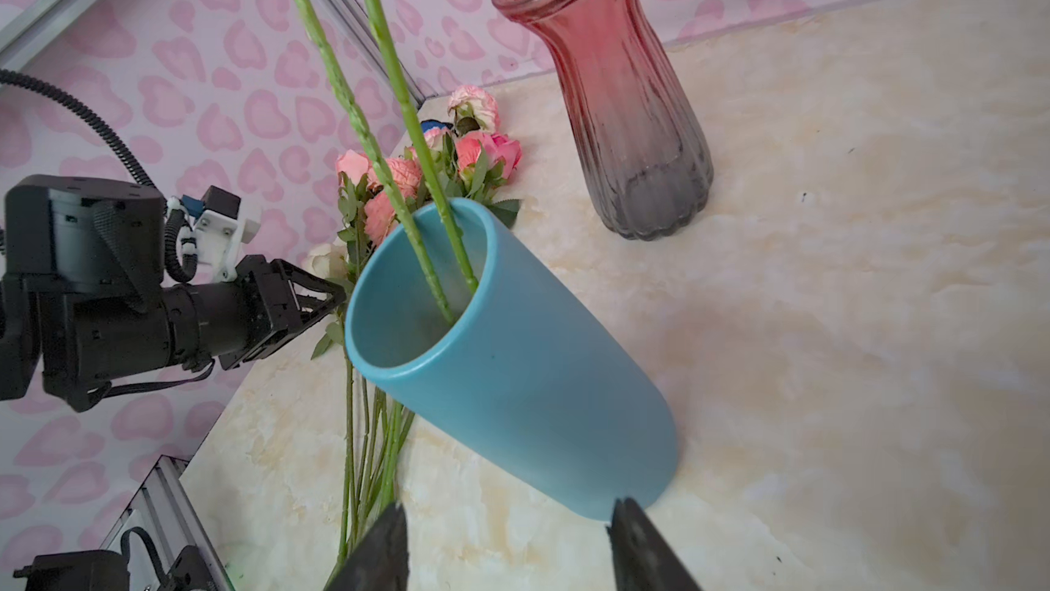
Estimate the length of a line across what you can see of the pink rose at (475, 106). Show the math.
Real size ≈ 6.8 cm
Opposite edges: (450, 95), (498, 116)
Apparent size = √((498 - 450)² + (116 - 95)²) = 52 px
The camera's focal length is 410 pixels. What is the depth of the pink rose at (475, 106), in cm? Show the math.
Distance = focal length · real size / apparent size = 410 · 6.8 / 52 = 53.6 cm
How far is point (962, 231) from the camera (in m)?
0.253
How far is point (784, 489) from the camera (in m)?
0.236
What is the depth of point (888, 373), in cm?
23.8
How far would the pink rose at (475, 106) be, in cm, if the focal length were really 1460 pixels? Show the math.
Distance = focal length · real size / apparent size = 1460 · 6.8 / 52 = 190.9 cm
